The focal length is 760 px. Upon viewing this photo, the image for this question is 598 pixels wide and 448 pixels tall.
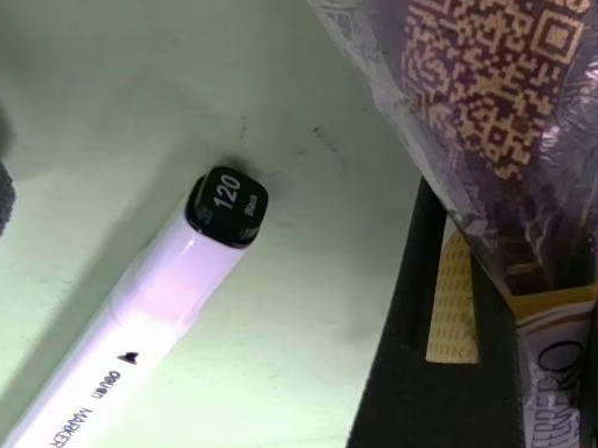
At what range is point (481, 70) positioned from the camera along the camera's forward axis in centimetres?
6.7

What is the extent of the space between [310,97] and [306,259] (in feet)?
0.134

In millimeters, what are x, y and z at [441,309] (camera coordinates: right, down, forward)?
(15, 9, 81)

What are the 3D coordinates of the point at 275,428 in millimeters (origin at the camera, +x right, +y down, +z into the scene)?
(-5, 53, 207)

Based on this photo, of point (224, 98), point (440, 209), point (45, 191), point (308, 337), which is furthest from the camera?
point (308, 337)

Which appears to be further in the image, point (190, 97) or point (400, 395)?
point (190, 97)

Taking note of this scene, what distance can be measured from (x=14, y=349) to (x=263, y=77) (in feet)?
0.342

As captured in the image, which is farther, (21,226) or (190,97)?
(21,226)

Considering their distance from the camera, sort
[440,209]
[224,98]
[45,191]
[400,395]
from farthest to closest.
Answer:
[45,191], [224,98], [440,209], [400,395]

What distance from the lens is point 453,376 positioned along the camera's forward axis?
0.072 m

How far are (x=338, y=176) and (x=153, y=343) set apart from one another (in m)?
0.050

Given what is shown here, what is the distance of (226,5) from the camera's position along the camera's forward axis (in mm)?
118

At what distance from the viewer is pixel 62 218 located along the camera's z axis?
16.0 centimetres

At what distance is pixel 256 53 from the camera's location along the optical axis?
123 millimetres

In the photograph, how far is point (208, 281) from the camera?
0.145m

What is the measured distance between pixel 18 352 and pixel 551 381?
147 millimetres

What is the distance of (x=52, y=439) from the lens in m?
0.191

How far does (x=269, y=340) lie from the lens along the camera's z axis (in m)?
0.179

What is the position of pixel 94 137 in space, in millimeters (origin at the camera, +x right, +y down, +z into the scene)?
(-35, -16, 143)

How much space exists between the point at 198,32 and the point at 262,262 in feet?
0.177

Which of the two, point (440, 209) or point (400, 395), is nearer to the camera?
point (400, 395)

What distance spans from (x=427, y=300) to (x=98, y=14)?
73 mm

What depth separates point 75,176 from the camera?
0.150 metres
